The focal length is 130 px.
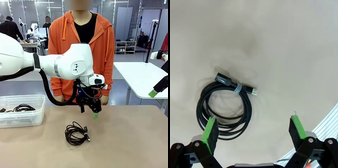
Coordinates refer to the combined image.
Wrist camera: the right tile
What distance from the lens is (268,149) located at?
1.178ft

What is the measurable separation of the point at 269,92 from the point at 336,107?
45.5 cm

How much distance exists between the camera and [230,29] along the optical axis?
239 millimetres

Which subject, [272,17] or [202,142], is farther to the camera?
[272,17]

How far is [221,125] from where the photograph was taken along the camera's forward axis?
0.965 ft

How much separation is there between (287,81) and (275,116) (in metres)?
0.10

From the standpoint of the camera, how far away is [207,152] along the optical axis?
3.31 inches

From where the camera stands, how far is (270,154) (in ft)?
1.21

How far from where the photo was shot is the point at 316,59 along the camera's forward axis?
28.5 cm

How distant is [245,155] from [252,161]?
0.04 meters

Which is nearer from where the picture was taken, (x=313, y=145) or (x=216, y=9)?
(x=313, y=145)

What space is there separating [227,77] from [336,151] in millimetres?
218

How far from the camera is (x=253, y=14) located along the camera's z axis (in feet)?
0.77

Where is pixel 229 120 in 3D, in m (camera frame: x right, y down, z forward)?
(-0.061, 0.091, 0.305)

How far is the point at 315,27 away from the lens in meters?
0.26

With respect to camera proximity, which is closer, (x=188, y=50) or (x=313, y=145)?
(x=313, y=145)

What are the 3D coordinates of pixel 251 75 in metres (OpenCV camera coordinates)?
(-0.005, -0.019, 0.276)
